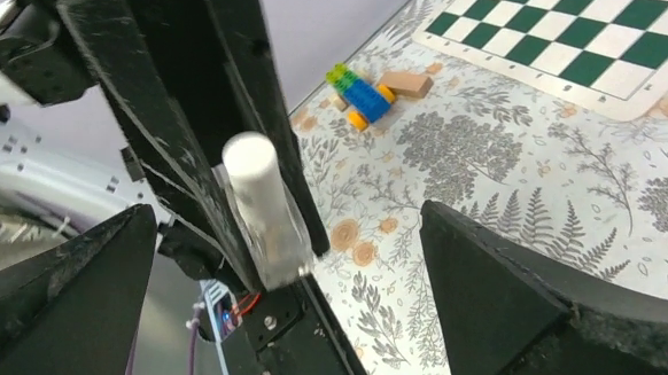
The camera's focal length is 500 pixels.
Q1. What direction, left or right, puts the gripper in line with the floral cloth at pixel x=634, y=198? Tell me briefly.
A1. Horizontally, the floral cloth at pixel x=634, y=198 is offset from the gripper to the right.

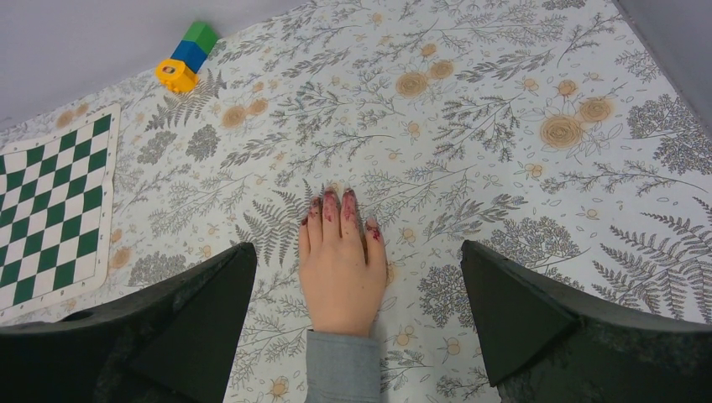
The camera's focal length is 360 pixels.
Q2. What direction, left or right, puts the gripper in line with the floral cloth at pixel x=498, y=119? Tell me briefly.
A2. Horizontally, the floral cloth at pixel x=498, y=119 is offset from the gripper to the right.

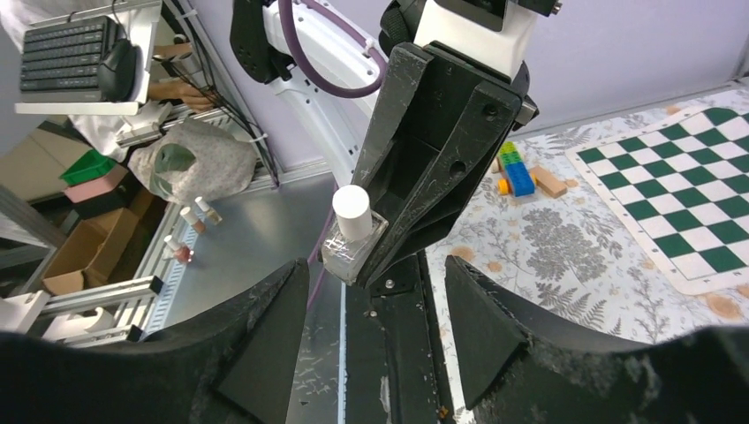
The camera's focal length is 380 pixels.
Q3. What direction, left or right, puts the gripper in line with the white cap at pixel x=350, y=198? Tell me briefly.
A3. Horizontally, the white cap at pixel x=350, y=198 is offset from the gripper to the left.

